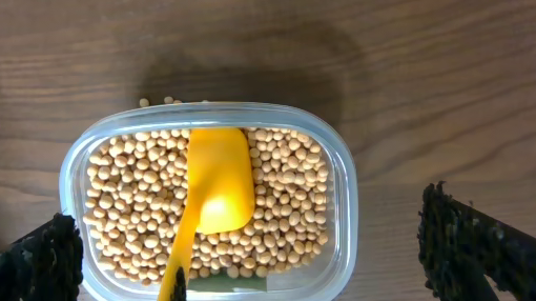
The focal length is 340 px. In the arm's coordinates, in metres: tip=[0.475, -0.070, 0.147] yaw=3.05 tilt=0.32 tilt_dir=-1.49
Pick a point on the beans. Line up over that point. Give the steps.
Beans: pixel (293, 199)
Spot straight below the gripper: (248, 152)
Offset right in the image ≈ 0.027 m
Offset up in the image ≈ -0.030 m
Image right, in the arm's axes = (cos(yaw), sin(yaw)) = (cos(3.05), sin(3.05)) = (-0.996, 0.091)
Image up, in the arm's axes = (-sin(yaw), cos(yaw)) = (-0.091, -0.996)
Move = offset right · image right + offset up · image up = 0.027 · (-0.996, 0.091) + (-0.030) · (-0.091, -0.996) = (-0.024, 0.032) m
Target = tip + move = (0.475, -0.070) + (-0.024, 0.032) = (0.451, -0.038) m
Distance to move = √((-0.024)² + 0.032²) = 0.040 m
Lined up already (within 0.02 m)? 0.040 ≥ 0.02, so no
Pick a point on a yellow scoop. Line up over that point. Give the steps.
Yellow scoop: pixel (218, 182)
Spot straight below the gripper: (248, 152)
Offset right in the image ≈ -0.015 m
Offset up in the image ≈ -0.012 m
Image right, in the arm's axes = (cos(yaw), sin(yaw)) = (cos(3.05), sin(3.05)) = (-0.996, 0.091)
Image up, in the arm's axes = (-sin(yaw), cos(yaw)) = (-0.091, -0.996)
Move = offset right · image right + offset up · image up = -0.015 · (-0.996, 0.091) + (-0.012) · (-0.091, -0.996) = (0.016, 0.011) m
Target = tip + move = (0.475, -0.070) + (0.016, 0.011) = (0.491, -0.059) m
Distance to move = √(0.016² + 0.011²) = 0.019 m
Lined up already (within 0.02 m)? 0.019 < 0.02, so yes
